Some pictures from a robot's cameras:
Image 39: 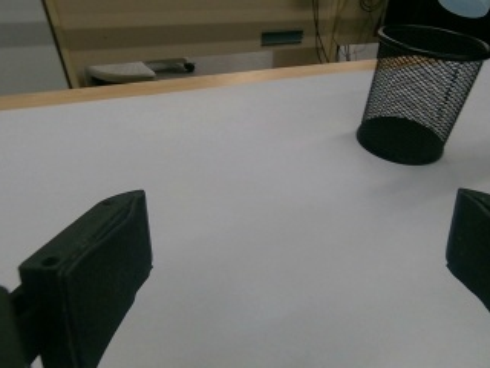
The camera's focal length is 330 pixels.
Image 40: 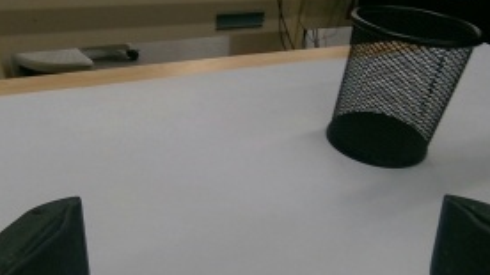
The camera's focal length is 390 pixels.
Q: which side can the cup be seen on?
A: right
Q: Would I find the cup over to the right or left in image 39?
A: right
